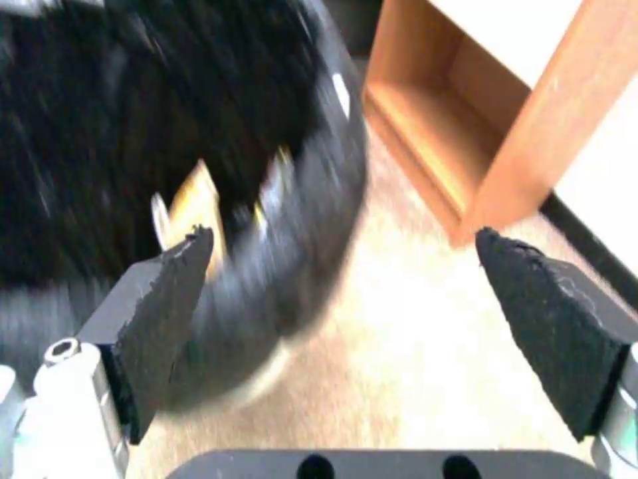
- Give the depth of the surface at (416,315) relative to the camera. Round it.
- approximately 23 in
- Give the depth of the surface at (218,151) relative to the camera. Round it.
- approximately 15 in
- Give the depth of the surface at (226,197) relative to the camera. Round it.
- approximately 15 in
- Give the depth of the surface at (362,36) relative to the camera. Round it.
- approximately 42 in
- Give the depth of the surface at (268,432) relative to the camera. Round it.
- approximately 17 in
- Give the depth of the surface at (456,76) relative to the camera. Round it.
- approximately 37 in
